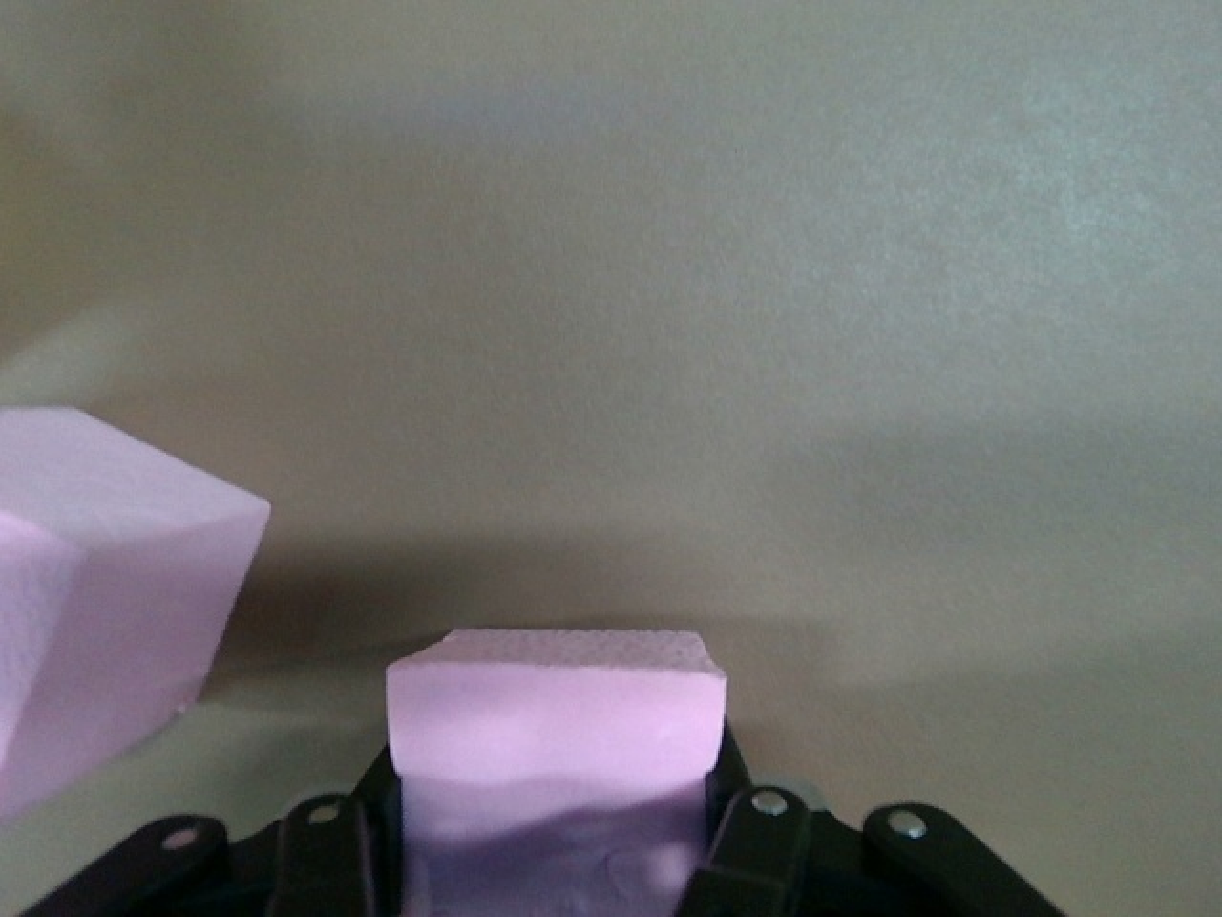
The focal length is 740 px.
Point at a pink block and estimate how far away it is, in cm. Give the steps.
Pixel: (554, 753)
Edges: (398, 773), (707, 773)
Size in pixels = 707 − 398 = 309 px
Actual size ≈ 5.3 cm
Depth = focal length × actual size / size in pixels = 740 × 5.3 / 309 = 12.7 cm
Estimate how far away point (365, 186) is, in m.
0.181
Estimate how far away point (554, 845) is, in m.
0.127
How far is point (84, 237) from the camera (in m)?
0.189
